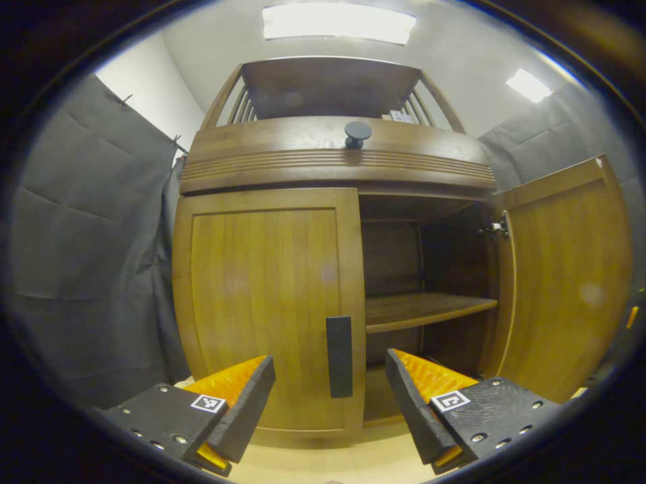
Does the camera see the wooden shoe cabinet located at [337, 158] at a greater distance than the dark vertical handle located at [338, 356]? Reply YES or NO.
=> YES
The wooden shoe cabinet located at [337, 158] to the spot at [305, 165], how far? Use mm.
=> 50
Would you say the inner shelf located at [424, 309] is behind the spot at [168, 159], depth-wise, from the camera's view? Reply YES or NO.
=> NO
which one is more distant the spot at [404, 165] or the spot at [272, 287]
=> spot at [404, 165]
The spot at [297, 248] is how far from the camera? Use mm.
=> 282
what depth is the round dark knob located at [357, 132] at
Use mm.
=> 285
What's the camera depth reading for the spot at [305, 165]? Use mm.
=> 302
